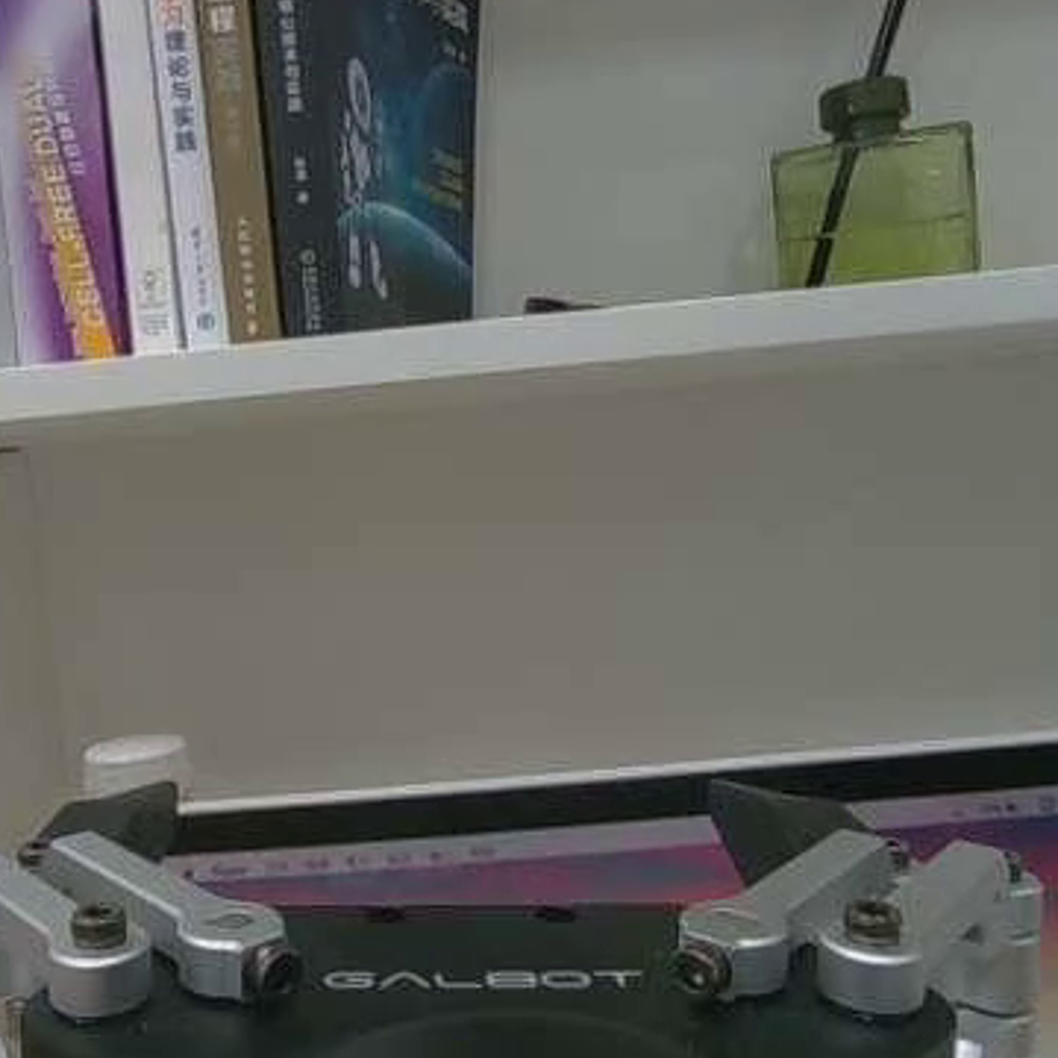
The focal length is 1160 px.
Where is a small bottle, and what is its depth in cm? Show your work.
Pixel: (906, 201)
Edges: (775, 186), (974, 172)
Span in the image = √((974 - 775)² + (186 - 172)²) = 199 px
Physical span ≈ 8.7 cm
Distance = focal length × physical span / span in the image = 1160 × 8.7 / 199 = 50.7 cm
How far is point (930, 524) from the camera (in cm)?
60.4
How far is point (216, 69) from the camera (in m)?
0.421
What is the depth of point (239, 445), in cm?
61.6
